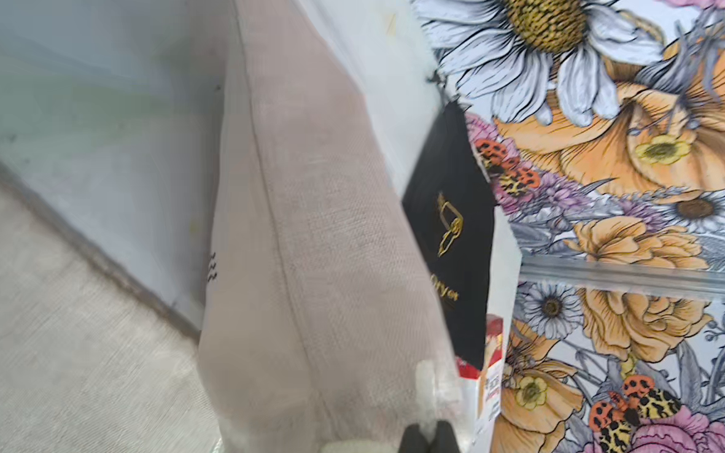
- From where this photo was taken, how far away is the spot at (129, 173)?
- 0.222 meters
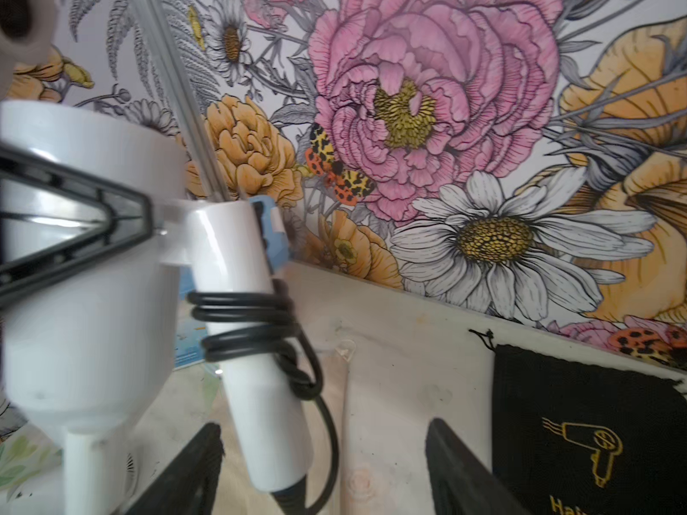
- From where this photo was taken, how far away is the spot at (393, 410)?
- 0.404 meters
